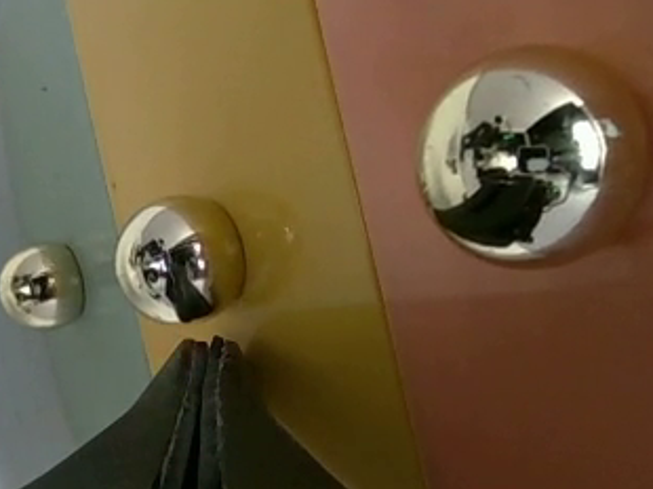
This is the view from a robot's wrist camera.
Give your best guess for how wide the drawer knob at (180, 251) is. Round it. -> 2 centimetres
